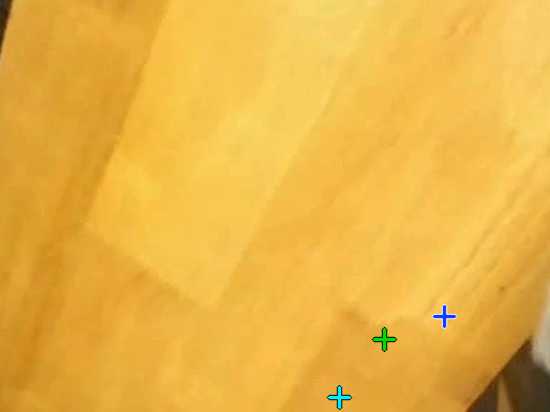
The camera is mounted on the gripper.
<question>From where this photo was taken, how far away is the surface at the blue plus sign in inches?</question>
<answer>18.0 inches</answer>
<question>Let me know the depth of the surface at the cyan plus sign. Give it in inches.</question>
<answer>20.3 inches</answer>
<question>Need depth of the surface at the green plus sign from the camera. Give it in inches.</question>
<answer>19.0 inches</answer>
